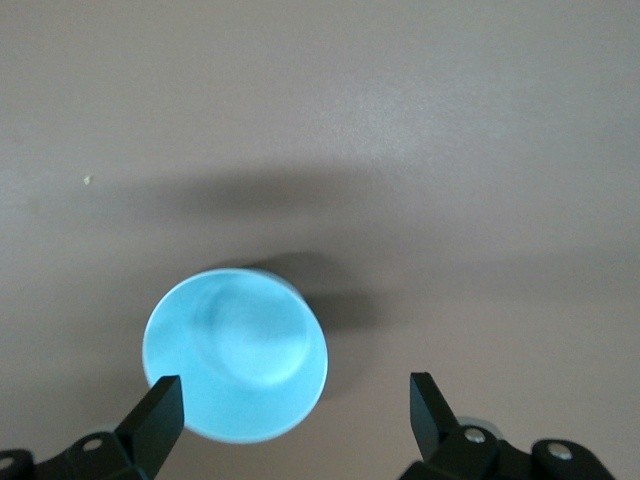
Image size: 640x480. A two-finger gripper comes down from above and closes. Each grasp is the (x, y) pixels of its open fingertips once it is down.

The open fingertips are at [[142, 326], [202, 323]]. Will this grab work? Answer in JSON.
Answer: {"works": true}

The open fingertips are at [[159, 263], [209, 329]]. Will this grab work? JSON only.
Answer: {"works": true}

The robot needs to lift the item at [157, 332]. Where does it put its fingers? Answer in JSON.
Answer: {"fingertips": [[261, 381], [301, 433]]}

